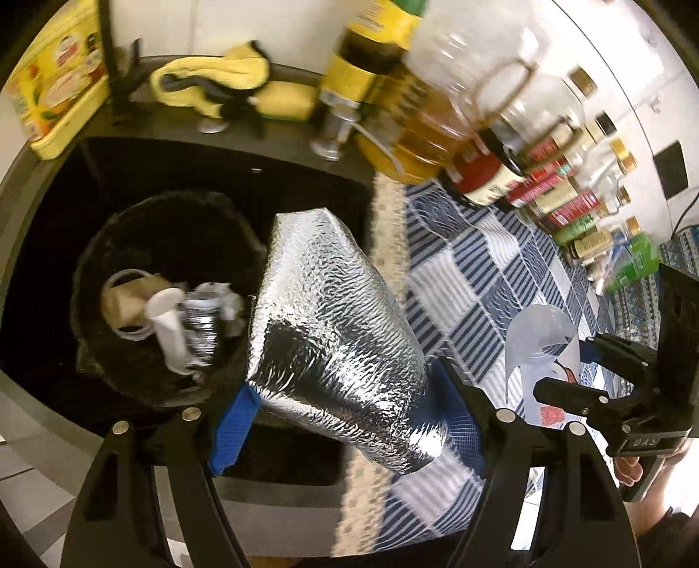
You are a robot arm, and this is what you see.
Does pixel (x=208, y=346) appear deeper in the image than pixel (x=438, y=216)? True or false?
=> False.
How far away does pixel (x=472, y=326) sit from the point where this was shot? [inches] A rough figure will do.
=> Pixel (x=472, y=326) sits about 11 inches away.
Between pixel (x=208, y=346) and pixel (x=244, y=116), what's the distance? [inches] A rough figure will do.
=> About 10 inches, straight-line.
